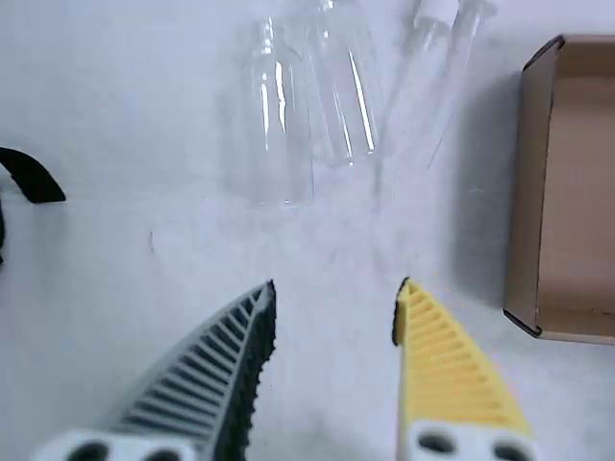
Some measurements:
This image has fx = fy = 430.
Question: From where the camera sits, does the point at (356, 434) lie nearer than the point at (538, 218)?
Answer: Nope

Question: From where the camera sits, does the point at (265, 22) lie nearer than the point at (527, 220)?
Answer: Nope

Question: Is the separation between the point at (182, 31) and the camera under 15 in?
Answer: Yep

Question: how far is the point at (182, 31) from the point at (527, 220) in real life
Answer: Roughly 10.2 in

